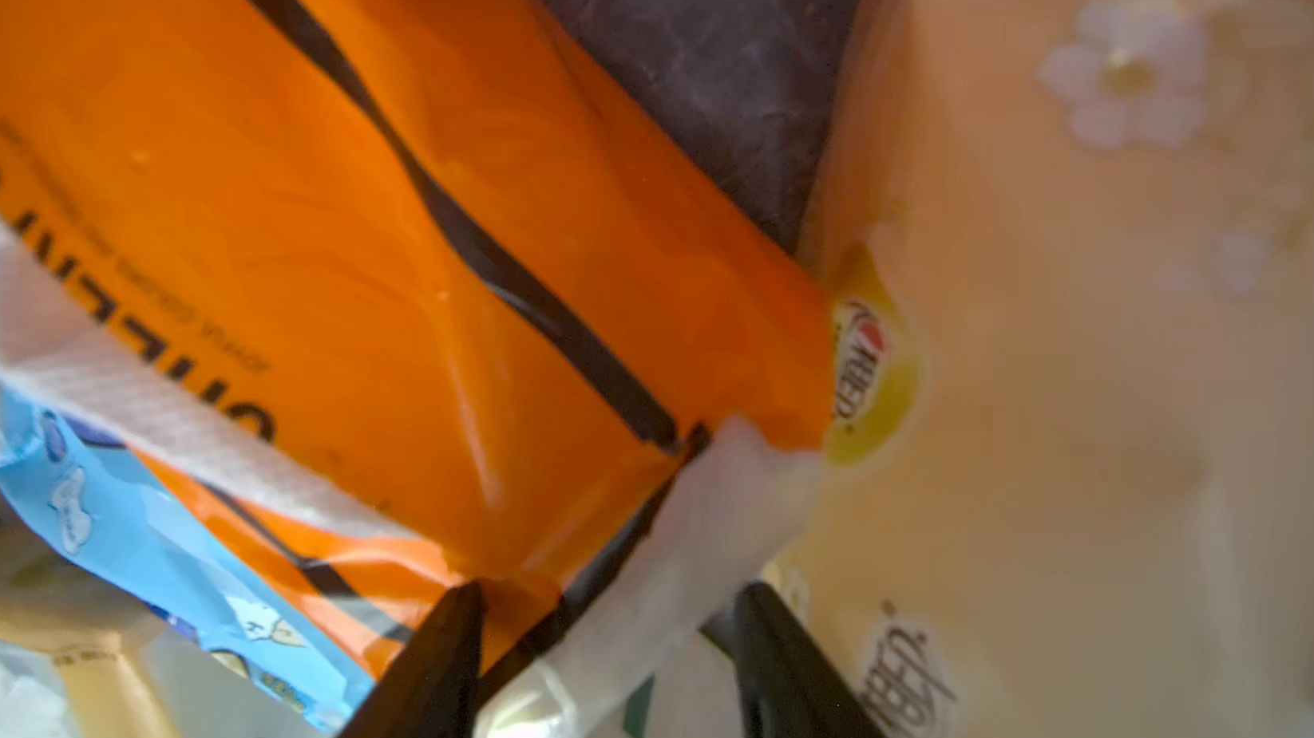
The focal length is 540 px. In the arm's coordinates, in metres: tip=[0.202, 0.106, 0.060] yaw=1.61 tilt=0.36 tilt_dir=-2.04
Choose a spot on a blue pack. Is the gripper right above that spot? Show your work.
Blue pack: pixel (80, 490)
Going straight down, the gripper lands at: (604, 618)
Gap right in the picture ≈ -0.138 m
Gap up in the picture ≈ -0.005 m, after correcting for the viewing angle (in raw pixels, the point is above the landing spot)
Picture right, in the arm's axes = (cos(yaw), sin(yaw)) = (cos(1.61), sin(1.61)) = (-0.039, 0.999)
Picture up, in the arm's axes = (-sin(yaw), cos(yaw)) = (-0.999, -0.039)
Move = gap right × picture right + gap up × picture up = -0.138 × (-0.039, 0.999) + (-0.005) × (-0.999, -0.039) = (0.010, -0.138) m
Target = tip + move = (0.202, 0.106) + (0.010, -0.138) = (0.212, -0.032) m
Length of the move = √(0.010² + (-0.138)²) = 0.138 m
Lined up (within 0.02 m)? 0.138 ≥ 0.02, so no
